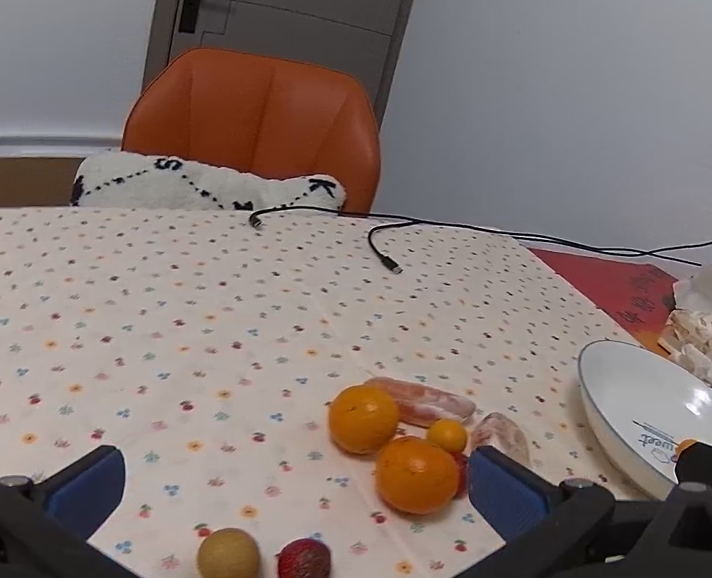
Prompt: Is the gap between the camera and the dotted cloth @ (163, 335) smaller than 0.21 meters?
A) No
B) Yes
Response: A

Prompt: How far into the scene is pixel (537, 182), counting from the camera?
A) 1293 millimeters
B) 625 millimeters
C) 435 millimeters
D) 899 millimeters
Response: A

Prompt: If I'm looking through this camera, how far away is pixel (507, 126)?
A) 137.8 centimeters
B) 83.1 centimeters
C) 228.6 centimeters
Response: A

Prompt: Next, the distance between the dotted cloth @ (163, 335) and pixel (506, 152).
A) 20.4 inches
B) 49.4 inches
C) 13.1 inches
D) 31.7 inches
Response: B

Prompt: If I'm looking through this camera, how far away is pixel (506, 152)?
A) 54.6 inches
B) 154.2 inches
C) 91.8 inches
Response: A

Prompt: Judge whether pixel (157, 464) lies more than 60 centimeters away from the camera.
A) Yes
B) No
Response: B

